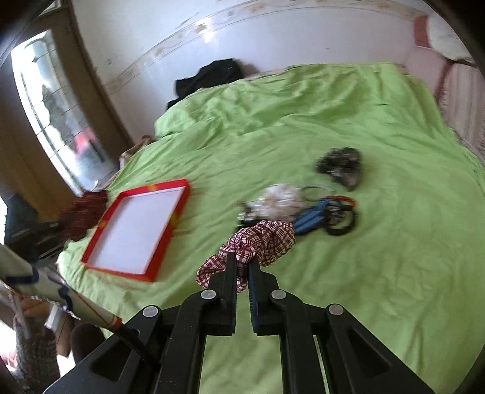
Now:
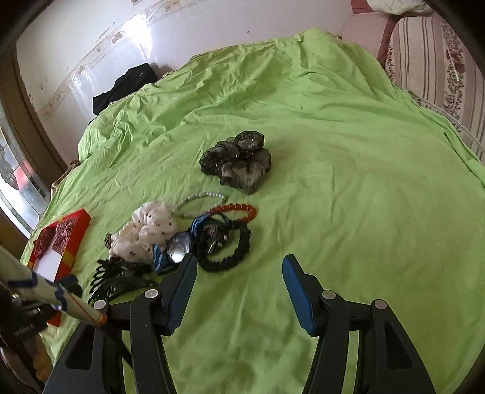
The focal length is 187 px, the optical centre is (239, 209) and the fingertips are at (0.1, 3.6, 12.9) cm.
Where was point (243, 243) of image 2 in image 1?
[353, 220]
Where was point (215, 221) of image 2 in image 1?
[334, 204]
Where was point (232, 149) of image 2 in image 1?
[343, 159]
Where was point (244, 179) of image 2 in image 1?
[348, 180]
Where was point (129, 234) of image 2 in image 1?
[270, 204]
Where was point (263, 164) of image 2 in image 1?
[359, 173]
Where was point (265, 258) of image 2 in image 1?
[365, 231]
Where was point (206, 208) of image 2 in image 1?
[320, 195]
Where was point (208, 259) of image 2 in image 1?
[329, 227]
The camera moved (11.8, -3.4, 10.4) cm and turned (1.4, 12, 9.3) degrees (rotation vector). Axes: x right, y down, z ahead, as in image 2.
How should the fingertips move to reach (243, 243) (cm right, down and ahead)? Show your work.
In image 1: (353, 220)
Lens distortion: too large to triangulate
Depth by eye ≈ 18.0 cm
Right of the camera = (x - centre x) * depth / focal length = (243 - 239) * 18.0 / 187 = 0.4 cm
Down from the camera = (y - centre y) * depth / focal length = (243 - 209) * 18.0 / 187 = 3.3 cm
Offset = (right, down, depth) - fingertips = (0.4, 3.3, 18.0) - (0.1, 3.6, 12.9) = (0.3, -0.3, 5.1) cm
Between the fingers? no
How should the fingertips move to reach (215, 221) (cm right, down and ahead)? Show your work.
In image 1: (334, 204)
Lens distortion: too large to triangulate
Depth by eye ≈ 19.8 cm
Right of the camera = (x - centre x) * depth / focal length = (215 - 239) * 19.8 / 187 = -2.5 cm
Down from the camera = (y - centre y) * depth / focal length = (221 - 209) * 19.8 / 187 = 1.3 cm
Offset = (right, down, depth) - fingertips = (-2.5, 1.3, 19.8) - (0.1, 3.6, 12.9) = (-2.6, -2.3, 6.9) cm
Between the fingers? no
